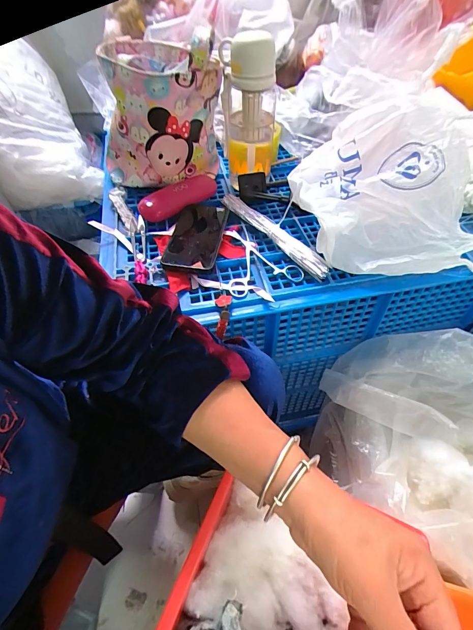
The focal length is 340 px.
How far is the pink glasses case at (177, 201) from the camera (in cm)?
59.9
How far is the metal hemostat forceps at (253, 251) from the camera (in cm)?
52.9
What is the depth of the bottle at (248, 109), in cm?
58.0
